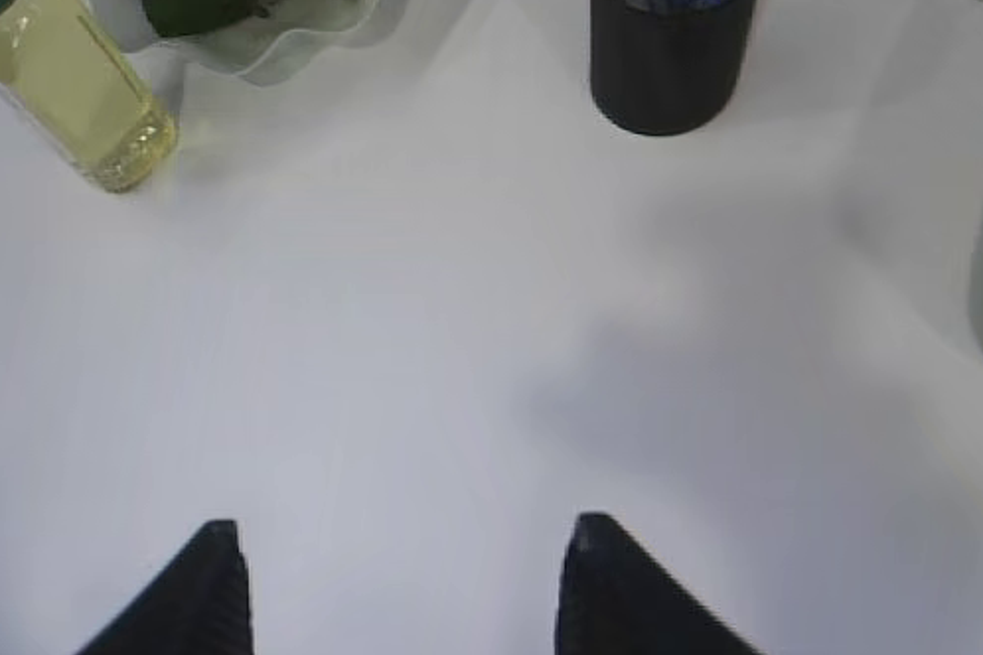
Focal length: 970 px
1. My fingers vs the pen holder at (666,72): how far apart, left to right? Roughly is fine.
14 centimeters right
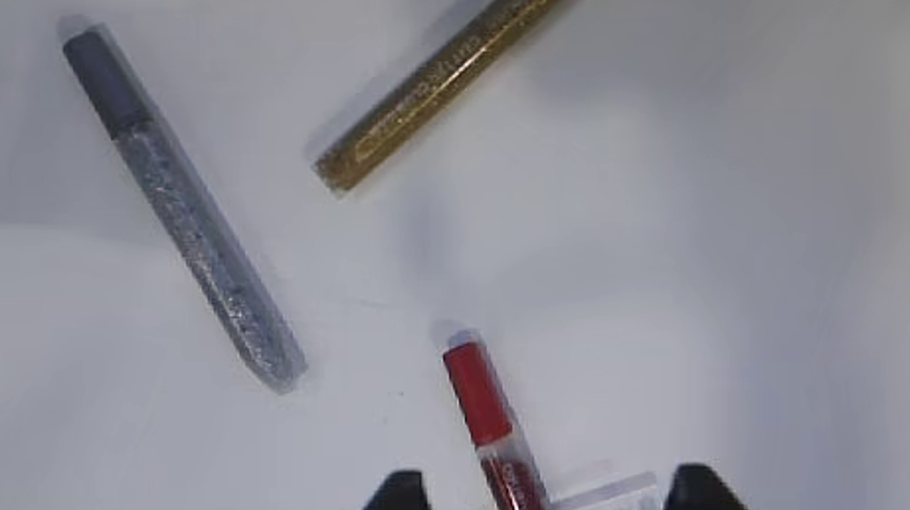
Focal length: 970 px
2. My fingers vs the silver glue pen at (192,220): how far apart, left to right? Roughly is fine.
11 centimeters left
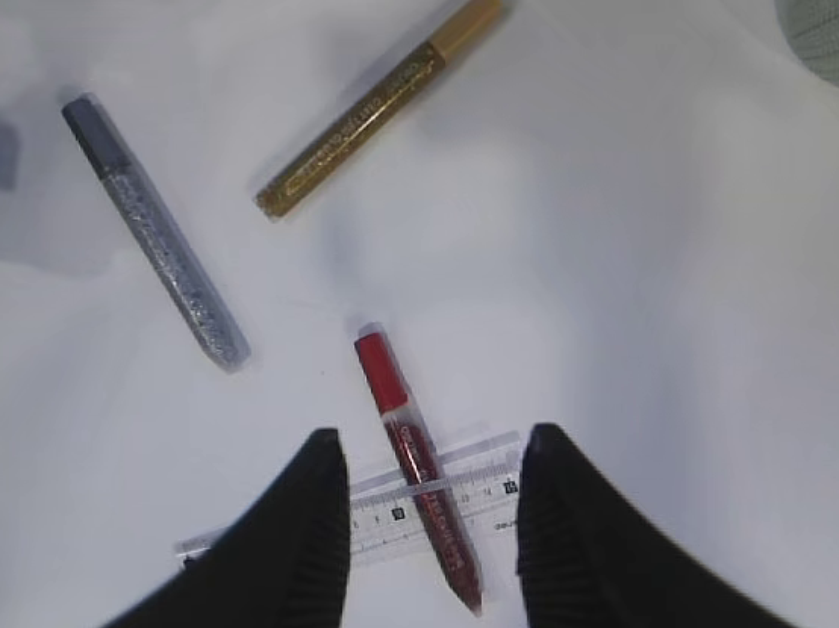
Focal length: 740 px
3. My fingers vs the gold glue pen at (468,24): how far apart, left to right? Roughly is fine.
2 centimeters right
